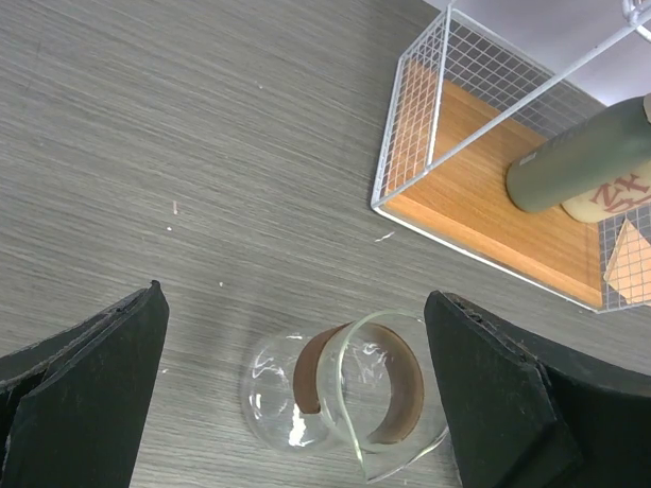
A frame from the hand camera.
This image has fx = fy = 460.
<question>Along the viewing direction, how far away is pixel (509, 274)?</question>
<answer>47.9 centimetres.</answer>
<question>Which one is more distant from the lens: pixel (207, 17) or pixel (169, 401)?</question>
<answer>Pixel (207, 17).</answer>
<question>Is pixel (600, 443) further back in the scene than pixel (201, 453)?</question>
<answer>Nope.</answer>
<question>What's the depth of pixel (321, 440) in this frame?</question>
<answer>33.6 centimetres.</answer>
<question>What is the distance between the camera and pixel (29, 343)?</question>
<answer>27.3 centimetres.</answer>
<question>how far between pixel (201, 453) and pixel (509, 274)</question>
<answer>34.3 centimetres.</answer>
